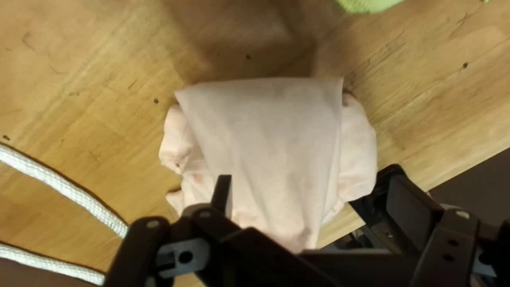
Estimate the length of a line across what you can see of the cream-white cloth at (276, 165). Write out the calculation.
Actual span ≈ 21.4 cm
Edge pixels: (164, 165), (376, 165)
Apparent span = 376 − 164 = 212 px
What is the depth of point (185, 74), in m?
0.260
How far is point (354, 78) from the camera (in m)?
0.282
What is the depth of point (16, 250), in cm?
35.3
